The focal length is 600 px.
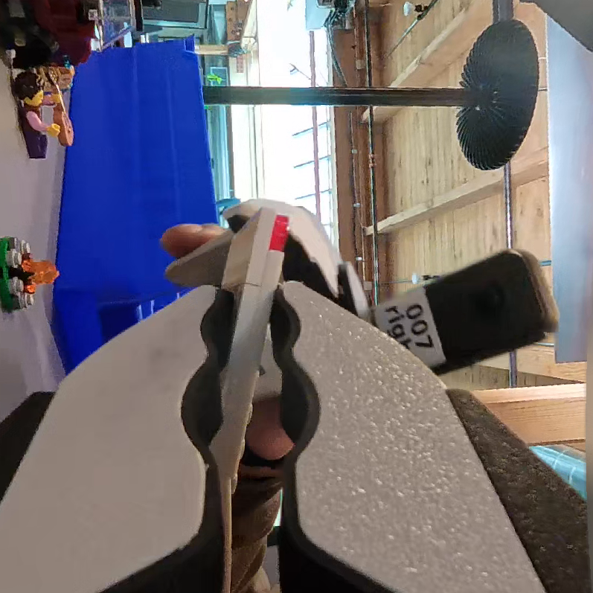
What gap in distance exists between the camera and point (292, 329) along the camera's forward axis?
0.367 feet

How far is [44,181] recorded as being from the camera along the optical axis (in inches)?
13.70

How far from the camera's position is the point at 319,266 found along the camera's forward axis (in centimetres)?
22.6

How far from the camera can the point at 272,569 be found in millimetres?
474

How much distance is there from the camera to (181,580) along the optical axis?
0.066m

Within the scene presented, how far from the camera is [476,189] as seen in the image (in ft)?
14.948

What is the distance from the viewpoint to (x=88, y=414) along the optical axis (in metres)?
0.087

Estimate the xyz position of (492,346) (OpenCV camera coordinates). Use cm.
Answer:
(8.9, 2.4, 28.0)

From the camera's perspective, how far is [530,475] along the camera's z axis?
81 millimetres

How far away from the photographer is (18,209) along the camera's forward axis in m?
0.281
